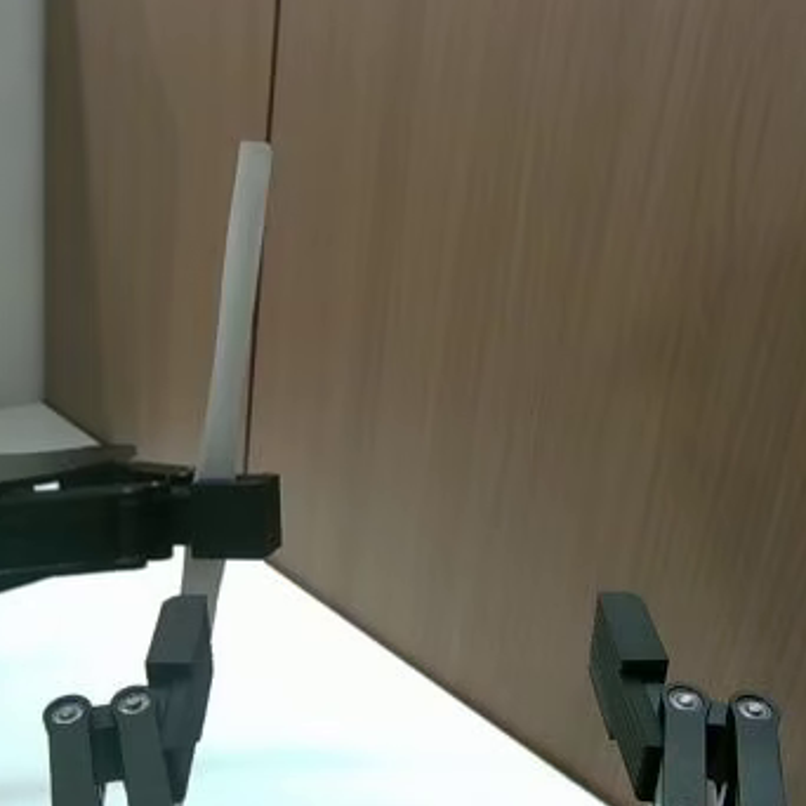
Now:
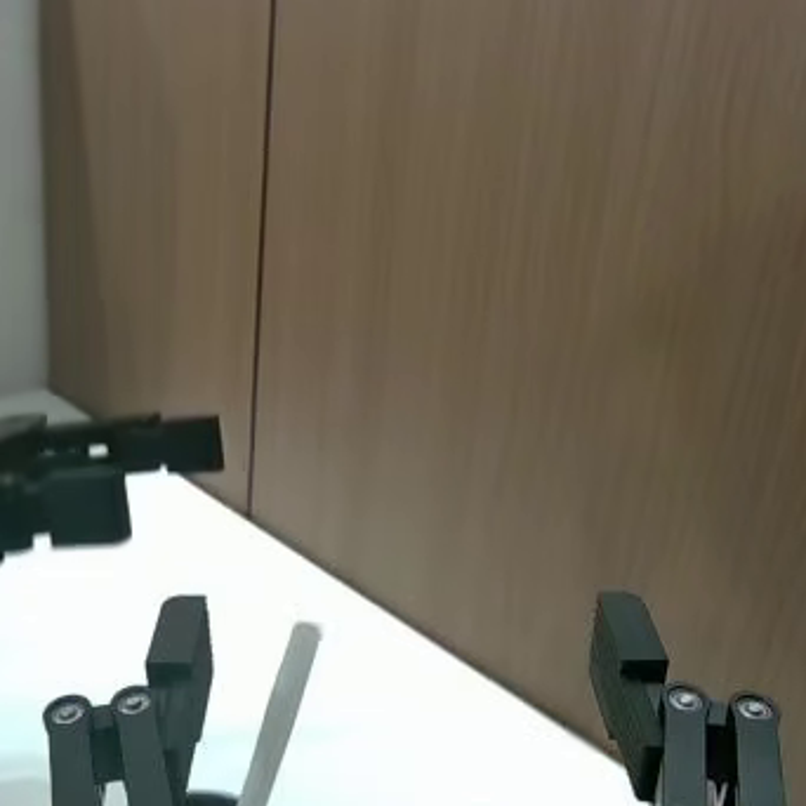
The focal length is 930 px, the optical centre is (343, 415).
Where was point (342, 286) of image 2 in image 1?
[340, 306]
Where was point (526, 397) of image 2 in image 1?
[524, 424]
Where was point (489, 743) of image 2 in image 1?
[479, 781]
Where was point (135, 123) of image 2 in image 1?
[136, 138]
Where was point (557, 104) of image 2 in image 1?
[560, 126]
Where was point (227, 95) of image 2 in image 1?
[228, 111]
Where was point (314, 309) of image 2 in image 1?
[311, 330]
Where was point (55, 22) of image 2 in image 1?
[59, 35]
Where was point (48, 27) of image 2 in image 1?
[52, 40]
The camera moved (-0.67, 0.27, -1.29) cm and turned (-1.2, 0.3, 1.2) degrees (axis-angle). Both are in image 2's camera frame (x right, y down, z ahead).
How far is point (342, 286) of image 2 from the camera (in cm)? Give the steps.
Same point in image 1: (340, 306)
Lens distortion: small
Without the rotation = (340, 306) rotated by (1.2, -0.3, -1.2) degrees = (333, 286)
Parallax in x = 333 − 342 = -9 px, too small to triangulate
Depth ≈ 61.3 cm
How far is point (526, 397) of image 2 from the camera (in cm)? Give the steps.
Same point in image 1: (524, 424)
Lens distortion: small
Without the rotation = (524, 424) rotated by (1.2, -0.3, -1.2) degrees = (519, 401)
Parallax in x = 519 − 526 = -7 px, too small to triangulate
Depth ≈ 51.8 cm
